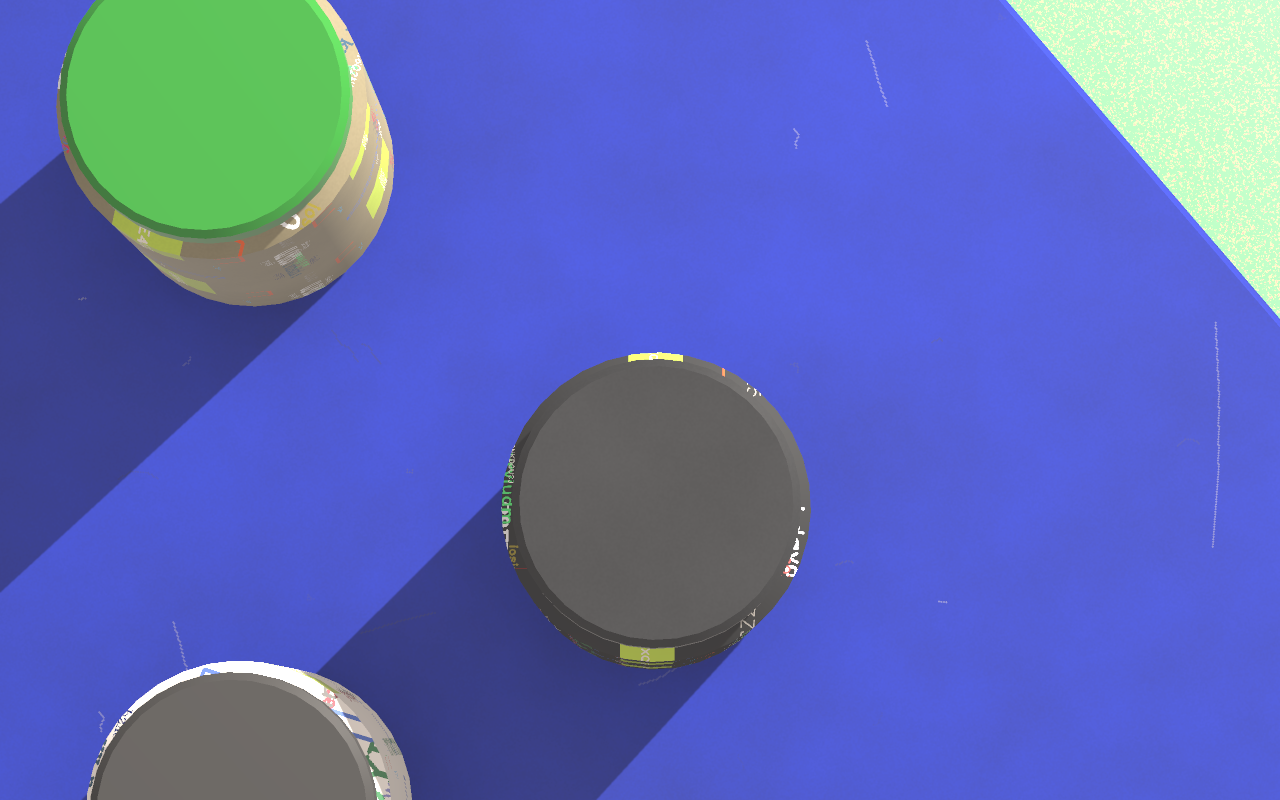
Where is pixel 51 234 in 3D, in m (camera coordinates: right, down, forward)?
(-0.168, -0.047, 1.256)

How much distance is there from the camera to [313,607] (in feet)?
4.093

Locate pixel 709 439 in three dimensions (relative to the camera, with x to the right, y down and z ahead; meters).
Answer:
(0.017, 0.010, 1.100)

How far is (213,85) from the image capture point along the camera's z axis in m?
1.108

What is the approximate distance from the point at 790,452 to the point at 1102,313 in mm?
183

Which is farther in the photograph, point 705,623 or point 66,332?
point 66,332

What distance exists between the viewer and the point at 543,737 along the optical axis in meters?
1.245

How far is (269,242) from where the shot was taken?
1.124 metres

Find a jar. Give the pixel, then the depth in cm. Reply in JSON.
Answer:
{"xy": [655, 509], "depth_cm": 109.9}

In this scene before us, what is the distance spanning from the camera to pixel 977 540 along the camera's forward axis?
4.098 feet

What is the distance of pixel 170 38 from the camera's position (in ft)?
3.639

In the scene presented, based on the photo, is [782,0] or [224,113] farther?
[782,0]

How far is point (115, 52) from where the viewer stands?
3.638 feet

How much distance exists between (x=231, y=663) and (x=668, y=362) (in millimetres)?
142

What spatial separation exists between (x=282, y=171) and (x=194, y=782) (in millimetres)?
157

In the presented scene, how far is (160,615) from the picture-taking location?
124.7 centimetres

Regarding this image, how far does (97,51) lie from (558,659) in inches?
9.48
